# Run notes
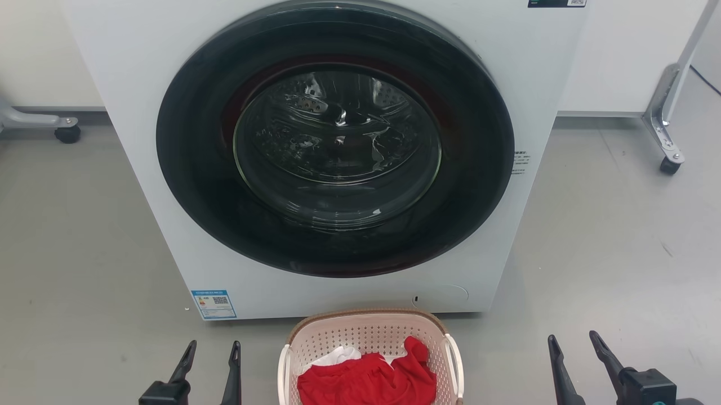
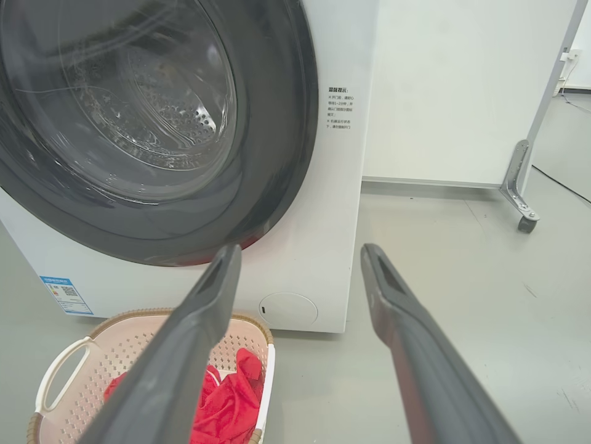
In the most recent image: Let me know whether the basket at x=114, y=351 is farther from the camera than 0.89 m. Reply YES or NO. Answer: NO
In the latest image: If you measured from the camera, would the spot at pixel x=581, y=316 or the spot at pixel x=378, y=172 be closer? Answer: the spot at pixel x=581, y=316
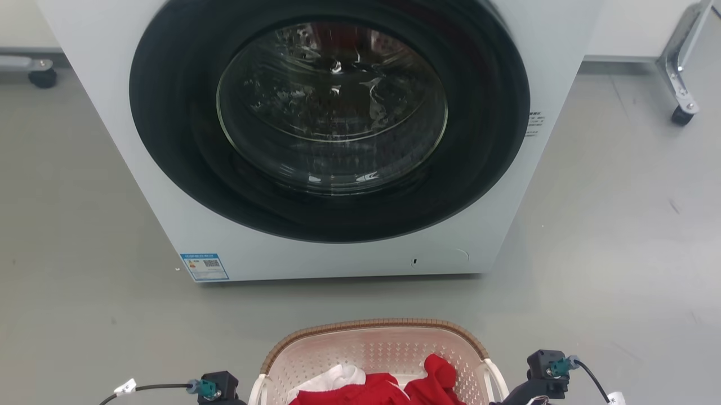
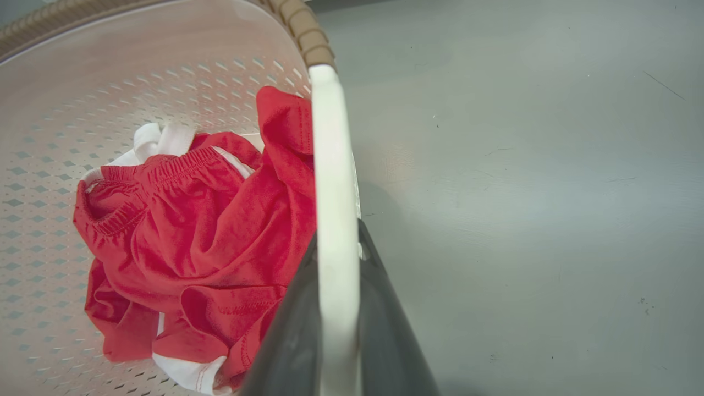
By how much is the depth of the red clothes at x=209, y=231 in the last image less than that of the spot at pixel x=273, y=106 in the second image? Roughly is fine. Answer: 0.18 m
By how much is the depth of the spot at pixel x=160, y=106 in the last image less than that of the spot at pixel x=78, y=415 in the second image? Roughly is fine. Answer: 0.22 m
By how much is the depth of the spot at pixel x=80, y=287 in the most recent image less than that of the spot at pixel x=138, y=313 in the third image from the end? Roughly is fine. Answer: 0.26 m
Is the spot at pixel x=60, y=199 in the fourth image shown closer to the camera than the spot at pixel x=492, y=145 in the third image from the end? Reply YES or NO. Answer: YES
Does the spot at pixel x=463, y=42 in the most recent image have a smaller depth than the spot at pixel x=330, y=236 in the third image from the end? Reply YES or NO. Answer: YES
